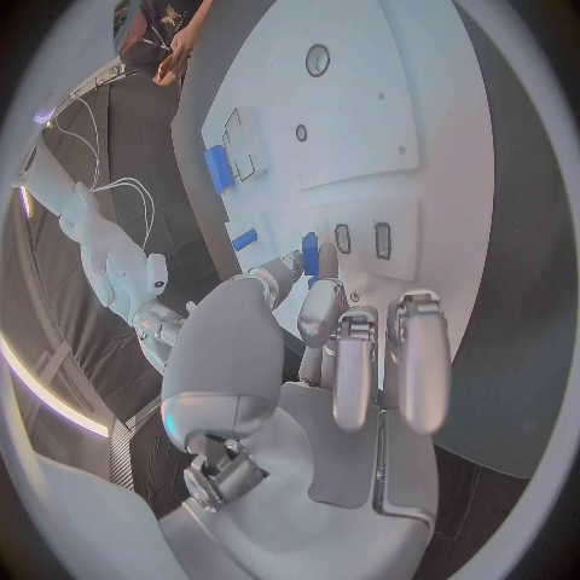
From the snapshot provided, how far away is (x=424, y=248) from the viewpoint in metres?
0.095

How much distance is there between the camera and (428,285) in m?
0.103

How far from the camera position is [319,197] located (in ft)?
0.465

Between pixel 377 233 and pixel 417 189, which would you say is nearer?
pixel 417 189

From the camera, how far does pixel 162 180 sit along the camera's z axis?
2.283 ft

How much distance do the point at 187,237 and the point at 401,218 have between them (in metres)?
1.123

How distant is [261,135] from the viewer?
15.2cm

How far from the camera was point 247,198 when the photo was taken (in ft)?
0.766

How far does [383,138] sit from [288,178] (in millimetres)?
101

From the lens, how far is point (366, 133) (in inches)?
3.28

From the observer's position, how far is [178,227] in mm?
845

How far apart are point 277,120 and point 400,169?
11.8 cm

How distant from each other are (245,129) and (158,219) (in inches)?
37.76

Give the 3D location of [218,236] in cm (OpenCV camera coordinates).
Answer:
(-21.3, -12.7, 44.0)

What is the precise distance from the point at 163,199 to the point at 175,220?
0.126 m

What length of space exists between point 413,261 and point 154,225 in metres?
1.116

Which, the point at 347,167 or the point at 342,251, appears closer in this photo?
the point at 347,167

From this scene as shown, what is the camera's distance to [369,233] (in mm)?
119

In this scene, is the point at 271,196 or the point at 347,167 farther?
the point at 271,196

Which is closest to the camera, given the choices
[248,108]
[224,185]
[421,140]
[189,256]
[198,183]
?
[421,140]

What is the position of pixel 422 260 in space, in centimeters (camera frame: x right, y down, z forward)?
(9.6, -1.8, 10.0)

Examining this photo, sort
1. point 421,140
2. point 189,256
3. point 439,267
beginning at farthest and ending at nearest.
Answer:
1. point 189,256
2. point 439,267
3. point 421,140

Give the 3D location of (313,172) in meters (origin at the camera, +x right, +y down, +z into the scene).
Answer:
(0.018, -0.083, 0.129)
